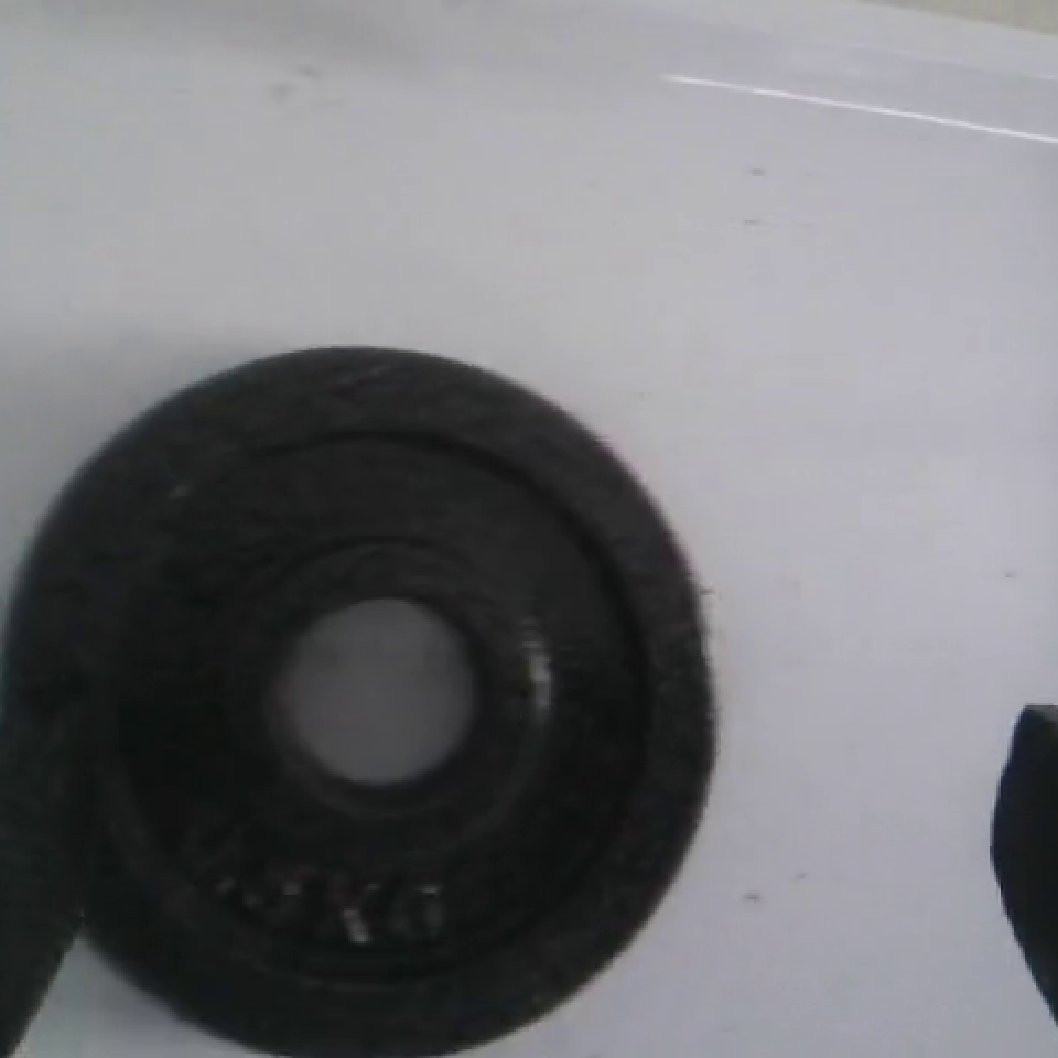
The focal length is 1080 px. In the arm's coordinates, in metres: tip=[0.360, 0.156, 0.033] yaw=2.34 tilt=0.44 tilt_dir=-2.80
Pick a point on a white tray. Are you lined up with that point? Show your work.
White tray: at (865, 331)
Going straight down, the gripper lands at: (534, 729)
Offset right in the image ≈ 0.054 m
Offset up in the image ≈ 0.057 m
Image right, in the arm's axes = (cos(yaw), sin(yaw)) = (cos(2.34), sin(2.34)) = (-0.696, 0.718)
Image up, in the arm's axes = (-sin(yaw), cos(yaw)) = (-0.718, -0.696)
Move = offset right × image right + offset up × image up = 0.054 × (-0.696, 0.718) + 0.057 × (-0.718, -0.696) = (-0.079, -0.001) m
Target = tip + move = (0.360, 0.156) + (-0.079, -0.001) = (0.281, 0.155) m
Length of the move = √((-0.079)² + (-0.001)²) = 0.079 m
Lined up (within 0.02 m)? 0.079 ≥ 0.02, so no
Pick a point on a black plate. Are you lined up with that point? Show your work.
Black plate: at (360, 706)
Going straight down, the gripper lands at: (534, 729)
Offset right in the image ≈ -0.022 m
Offset up in the image ≈ 0.002 m
Image right, in the arm's axes = (cos(yaw), sin(yaw)) = (cos(2.34), sin(2.34)) = (-0.696, 0.718)
Image up, in the arm's axes = (-sin(yaw), cos(yaw)) = (-0.718, -0.696)
Move = offset right × image right + offset up × image up = -0.022 × (-0.696, 0.718) + 0.002 × (-0.718, -0.696) = (0.014, -0.017) m
Target = tip + move = (0.360, 0.156) + (0.014, -0.017) = (0.374, 0.139) m
Length of the move = √(0.014² + (-0.017)²) = 0.022 m
Lined up (within 0.02 m)? 0.022 ≥ 0.02, so no
